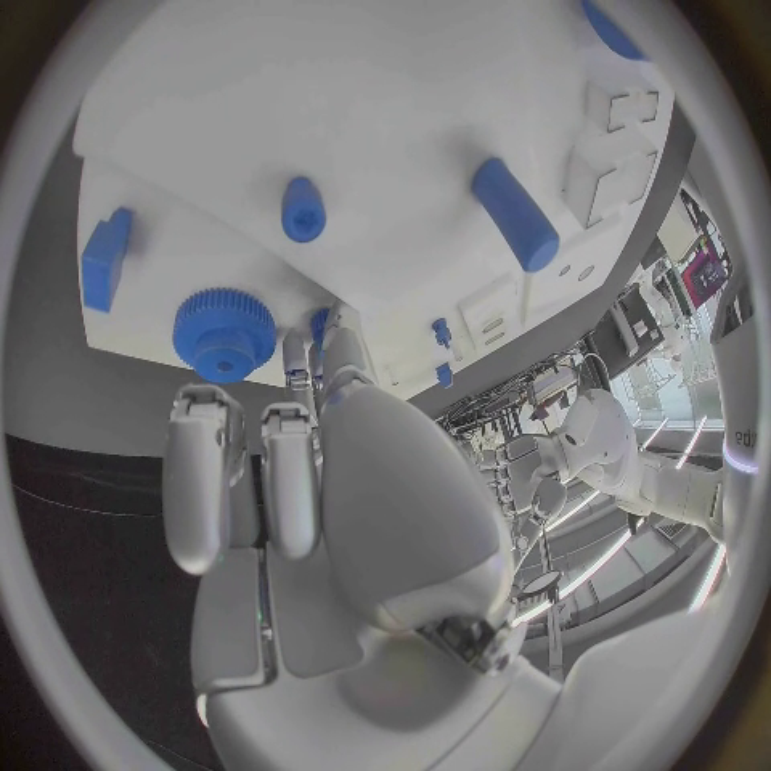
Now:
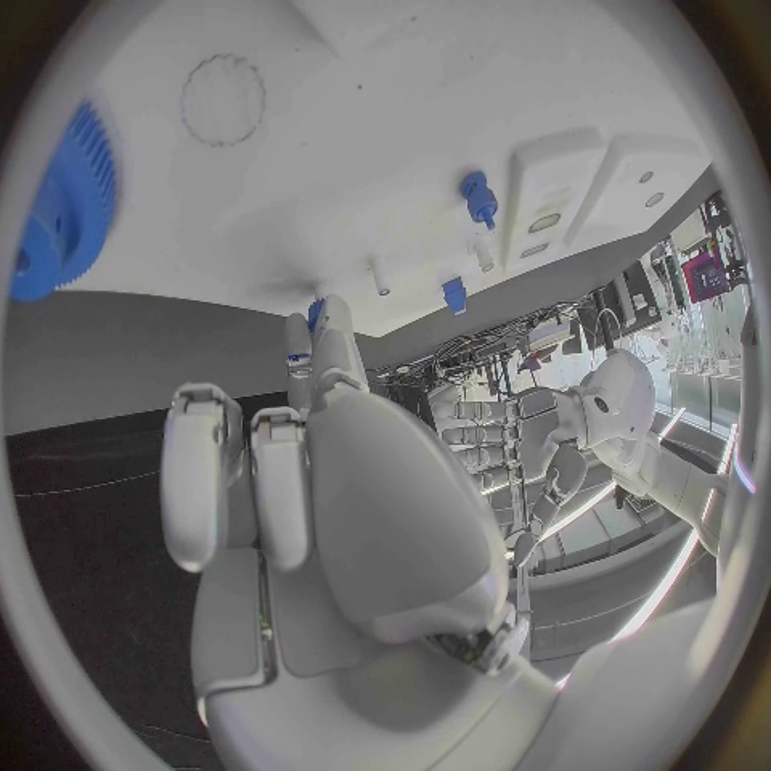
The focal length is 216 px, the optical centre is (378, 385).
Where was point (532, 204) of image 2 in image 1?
[477, 319]
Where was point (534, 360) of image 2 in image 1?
[542, 409]
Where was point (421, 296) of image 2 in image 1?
[421, 376]
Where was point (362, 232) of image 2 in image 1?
[380, 351]
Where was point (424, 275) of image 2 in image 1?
[421, 365]
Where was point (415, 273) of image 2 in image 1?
[414, 365]
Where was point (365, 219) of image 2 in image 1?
[381, 346]
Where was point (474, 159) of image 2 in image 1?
[435, 311]
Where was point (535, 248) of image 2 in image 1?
[495, 334]
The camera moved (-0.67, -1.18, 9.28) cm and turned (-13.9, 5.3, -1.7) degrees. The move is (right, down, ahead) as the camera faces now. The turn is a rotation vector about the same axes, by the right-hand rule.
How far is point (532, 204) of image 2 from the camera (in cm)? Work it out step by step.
Match in image 1: (477, 319)
Lens distortion: too large to triangulate
Depth ≈ 8.6 cm
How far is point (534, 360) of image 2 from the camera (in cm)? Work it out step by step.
Match in image 1: (542, 409)
Lens distortion: too large to triangulate
Depth ≈ 85.3 cm
